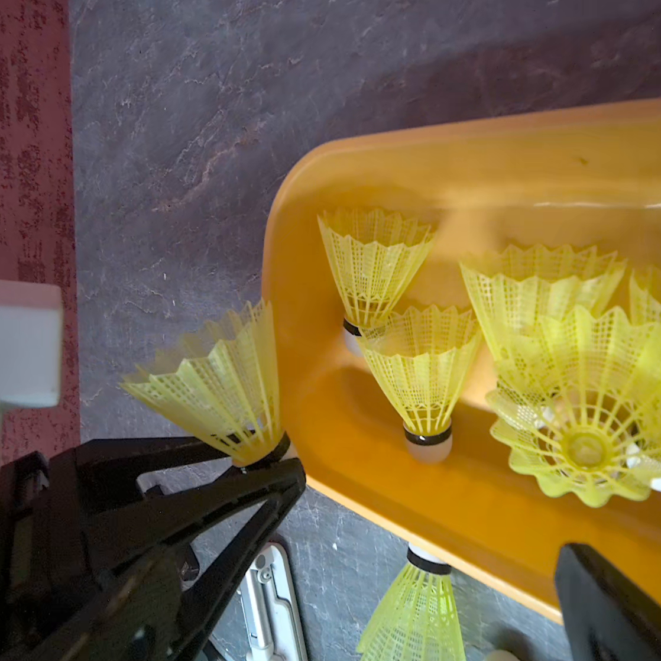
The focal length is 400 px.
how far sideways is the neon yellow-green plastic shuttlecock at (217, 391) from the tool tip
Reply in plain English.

Roughly 2.4 in to the left for the neon yellow-green plastic shuttlecock at (217, 391).

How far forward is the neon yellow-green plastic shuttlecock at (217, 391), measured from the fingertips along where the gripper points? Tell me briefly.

About 2.9 in along the axis.

